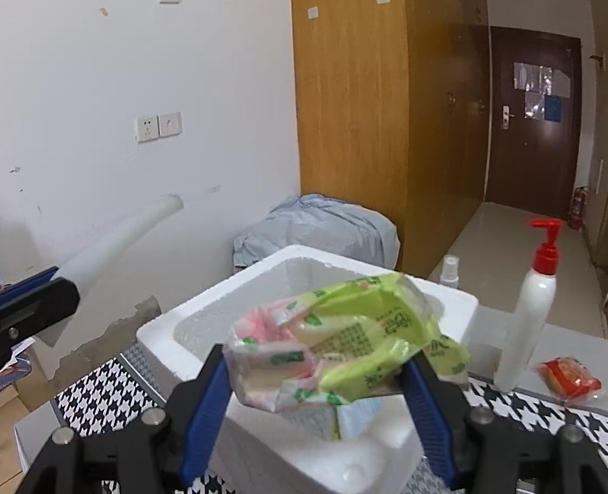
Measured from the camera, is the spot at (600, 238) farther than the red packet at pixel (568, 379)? yes
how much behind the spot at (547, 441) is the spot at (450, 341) about 4.6 cm
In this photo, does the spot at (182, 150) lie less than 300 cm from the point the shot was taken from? yes
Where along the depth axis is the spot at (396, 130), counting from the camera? about 128.7 cm
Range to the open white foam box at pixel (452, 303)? about 21.0 cm
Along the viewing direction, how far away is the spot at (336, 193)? about 159.8 cm
